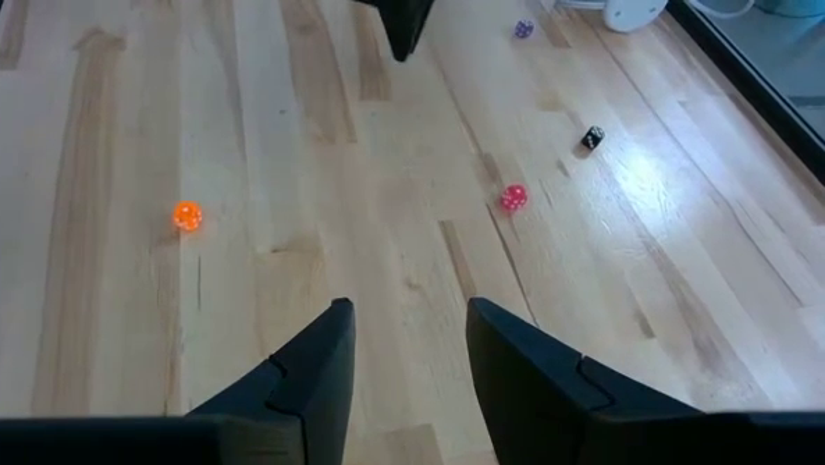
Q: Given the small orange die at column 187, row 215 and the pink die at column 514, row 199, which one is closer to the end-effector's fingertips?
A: The small orange die.
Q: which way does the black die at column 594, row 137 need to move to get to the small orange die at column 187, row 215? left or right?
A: Left.
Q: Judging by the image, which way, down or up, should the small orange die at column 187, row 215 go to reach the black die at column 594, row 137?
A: Up.
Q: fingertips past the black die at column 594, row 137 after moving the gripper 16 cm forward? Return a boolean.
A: False
